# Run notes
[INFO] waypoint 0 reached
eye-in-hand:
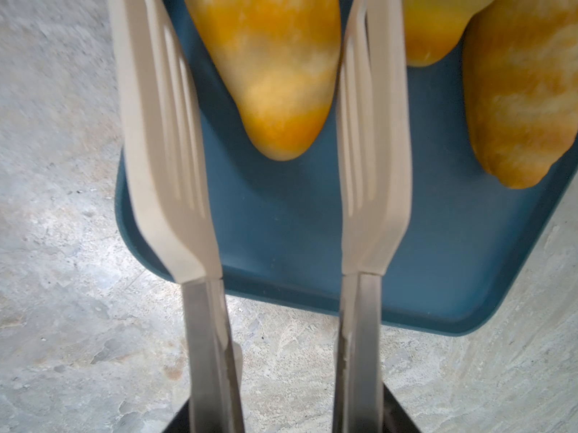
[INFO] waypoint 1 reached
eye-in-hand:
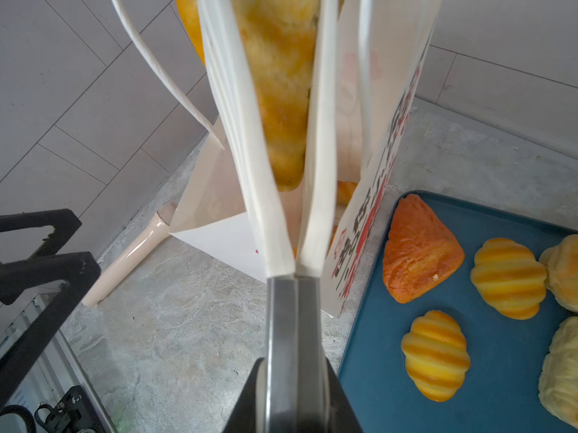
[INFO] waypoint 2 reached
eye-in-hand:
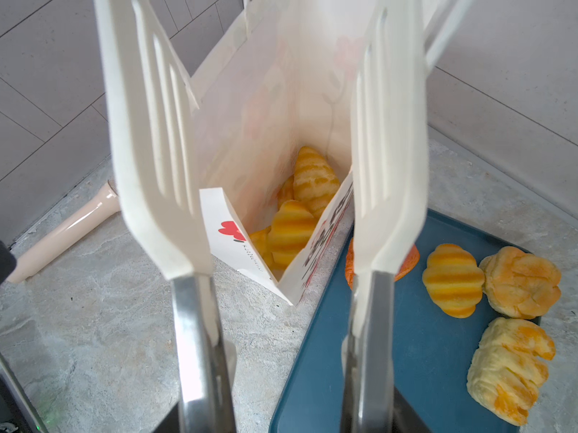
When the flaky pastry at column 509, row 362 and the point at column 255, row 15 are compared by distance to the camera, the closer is the point at column 255, row 15.
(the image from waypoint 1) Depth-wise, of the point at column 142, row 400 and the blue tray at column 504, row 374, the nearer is the blue tray at column 504, row 374.
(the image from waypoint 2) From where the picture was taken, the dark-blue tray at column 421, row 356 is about 31.6 centimetres away.
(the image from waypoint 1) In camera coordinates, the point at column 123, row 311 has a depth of 43.0 centimetres.
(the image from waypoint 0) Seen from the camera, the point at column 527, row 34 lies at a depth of 11.5 centimetres.
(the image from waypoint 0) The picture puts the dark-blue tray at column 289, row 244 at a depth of 14.3 centimetres.
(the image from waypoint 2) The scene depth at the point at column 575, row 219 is 38.7 centimetres.
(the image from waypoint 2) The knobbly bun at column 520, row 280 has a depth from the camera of 30.7 centimetres.
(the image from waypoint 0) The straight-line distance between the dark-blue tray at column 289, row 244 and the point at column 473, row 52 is 13.5 centimetres.
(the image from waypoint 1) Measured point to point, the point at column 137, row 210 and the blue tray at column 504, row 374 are 69.4 centimetres apart.
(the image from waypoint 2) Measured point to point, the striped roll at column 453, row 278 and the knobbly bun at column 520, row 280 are 8.6 centimetres apart.
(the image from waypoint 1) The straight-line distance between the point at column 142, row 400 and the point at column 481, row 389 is 47.8 centimetres.
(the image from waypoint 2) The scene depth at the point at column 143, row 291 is 37.2 centimetres.
